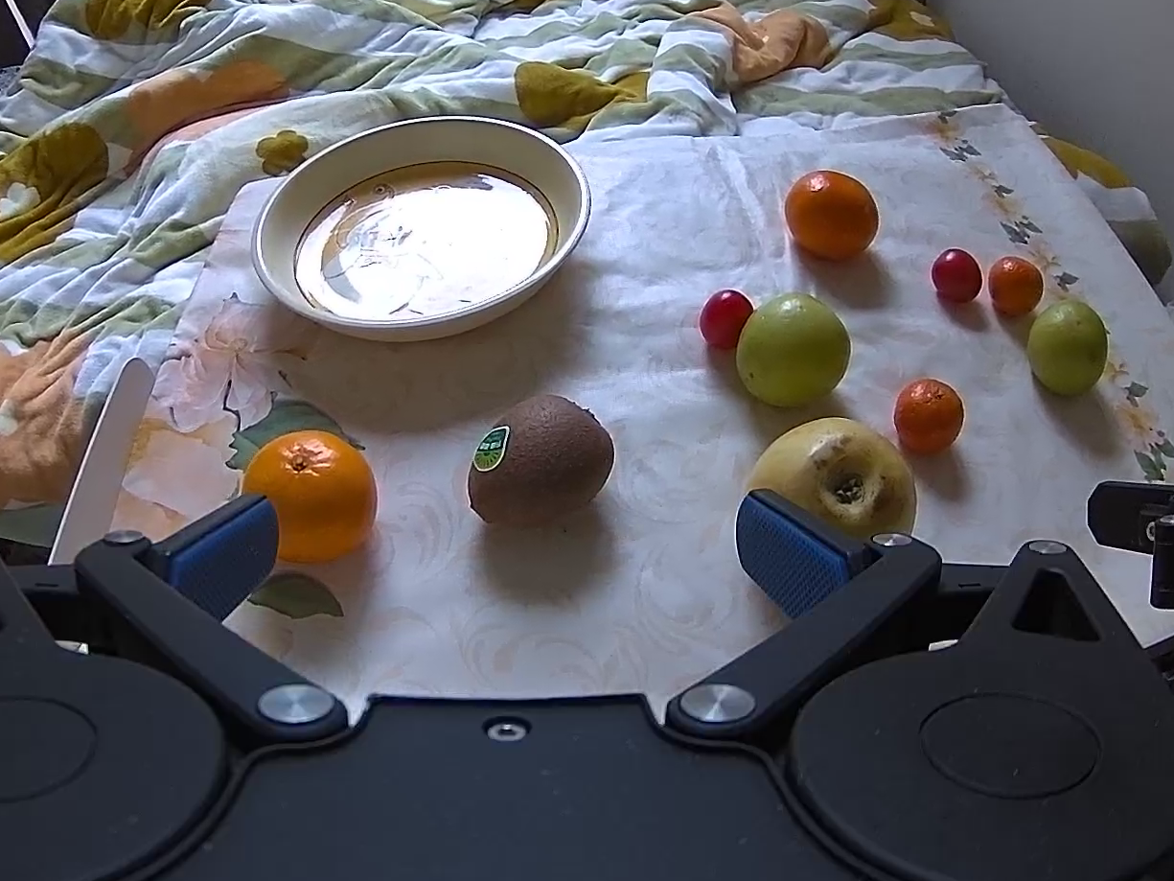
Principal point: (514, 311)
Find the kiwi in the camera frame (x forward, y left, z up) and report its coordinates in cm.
(27.6, -1.5, -4.8)
